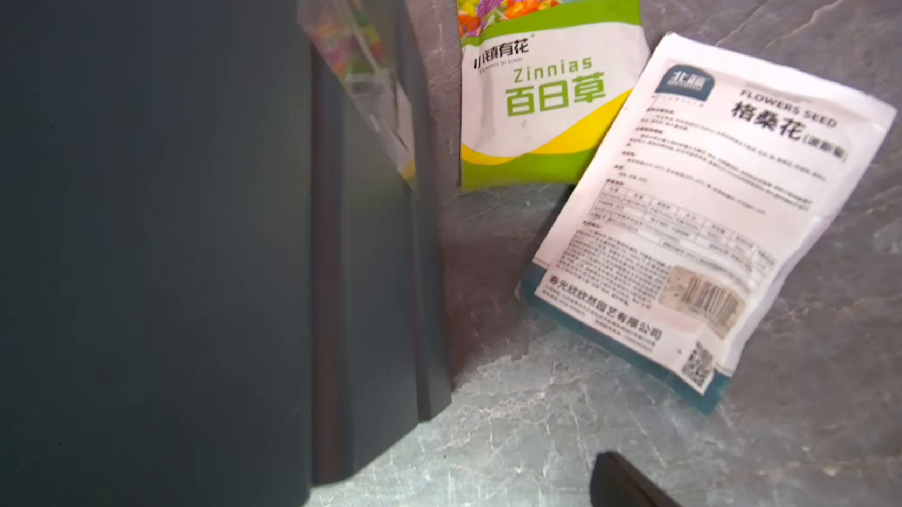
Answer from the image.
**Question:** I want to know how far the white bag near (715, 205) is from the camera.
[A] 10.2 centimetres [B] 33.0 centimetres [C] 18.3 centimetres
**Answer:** [C] 18.3 centimetres

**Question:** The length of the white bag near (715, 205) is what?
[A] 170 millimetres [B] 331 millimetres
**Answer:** [A] 170 millimetres

